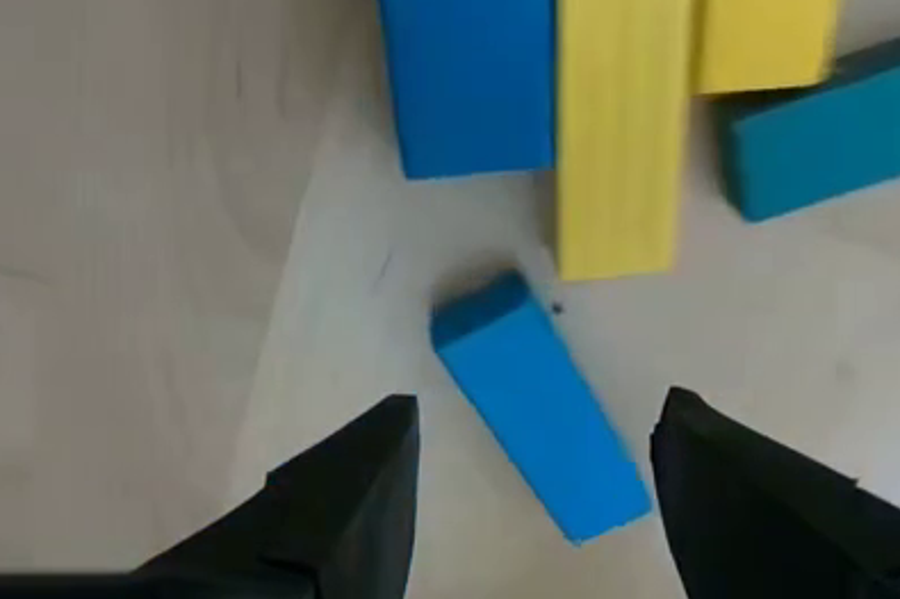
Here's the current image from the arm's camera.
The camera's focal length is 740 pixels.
I'm curious how wide the short blue block at (538, 408) is. -> 2.5 cm.
Which sits in front relative to the camera, the short blue block at (538, 408) or the larger blue block at (454, 19)? -> The larger blue block.
How much distance separates the camera from the yellow block at (623, 74)? -> 13.2 cm.
